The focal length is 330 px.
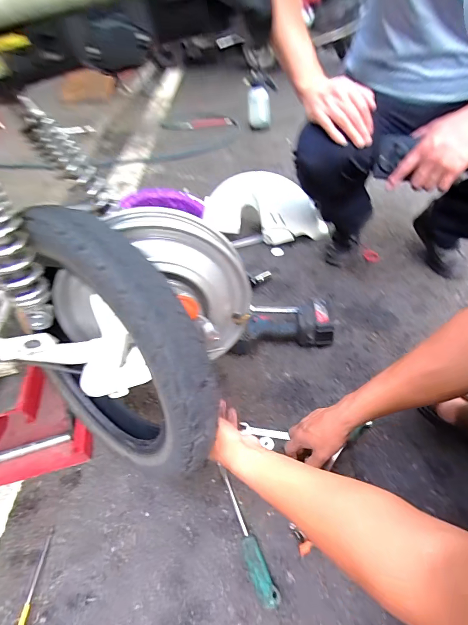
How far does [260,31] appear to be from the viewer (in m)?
0.33

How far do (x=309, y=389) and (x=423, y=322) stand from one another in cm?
35.8

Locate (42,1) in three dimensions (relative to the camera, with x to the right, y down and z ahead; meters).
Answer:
(-0.127, -0.212, 0.260)

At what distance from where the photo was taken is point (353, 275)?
0.96 metres

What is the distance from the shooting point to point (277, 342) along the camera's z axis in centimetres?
78.6

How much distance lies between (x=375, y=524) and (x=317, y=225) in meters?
1.01

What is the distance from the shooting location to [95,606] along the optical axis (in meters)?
0.47

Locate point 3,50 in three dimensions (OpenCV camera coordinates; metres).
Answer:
(-0.169, -0.194, 0.284)

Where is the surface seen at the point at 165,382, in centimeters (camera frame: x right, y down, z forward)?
(-6.0, 6.7, 31.1)

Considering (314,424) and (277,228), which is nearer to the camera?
(314,424)

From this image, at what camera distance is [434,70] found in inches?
26.53

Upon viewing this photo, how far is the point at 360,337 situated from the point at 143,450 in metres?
0.57

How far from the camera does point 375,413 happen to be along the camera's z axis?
1.424 ft

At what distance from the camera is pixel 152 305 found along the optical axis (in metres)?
0.31

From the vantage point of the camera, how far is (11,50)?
28.5 cm

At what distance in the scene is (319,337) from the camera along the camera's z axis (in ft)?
2.43

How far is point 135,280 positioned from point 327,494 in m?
0.27

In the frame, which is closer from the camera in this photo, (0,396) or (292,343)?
(0,396)

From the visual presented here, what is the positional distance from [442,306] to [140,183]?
141.3 cm

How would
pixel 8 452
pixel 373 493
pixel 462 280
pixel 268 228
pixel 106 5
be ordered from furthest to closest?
pixel 268 228
pixel 462 280
pixel 8 452
pixel 373 493
pixel 106 5

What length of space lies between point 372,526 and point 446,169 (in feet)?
1.92

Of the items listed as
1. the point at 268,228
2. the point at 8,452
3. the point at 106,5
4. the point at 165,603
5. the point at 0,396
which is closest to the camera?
the point at 106,5

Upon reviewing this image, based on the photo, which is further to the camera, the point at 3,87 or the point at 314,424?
the point at 314,424
